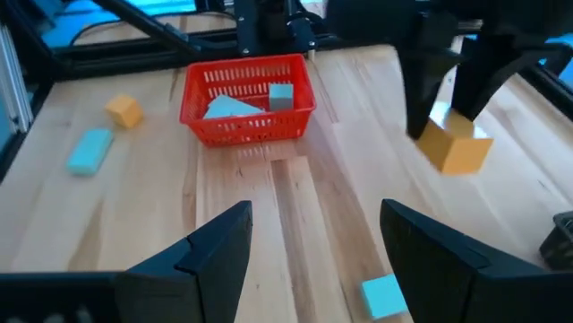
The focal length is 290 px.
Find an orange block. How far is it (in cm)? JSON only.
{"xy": [122, 108], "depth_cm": 37.6}
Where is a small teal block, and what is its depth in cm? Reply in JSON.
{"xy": [90, 151], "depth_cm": 34.9}
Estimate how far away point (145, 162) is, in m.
0.356
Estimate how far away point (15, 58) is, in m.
0.393
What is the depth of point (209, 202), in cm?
32.1
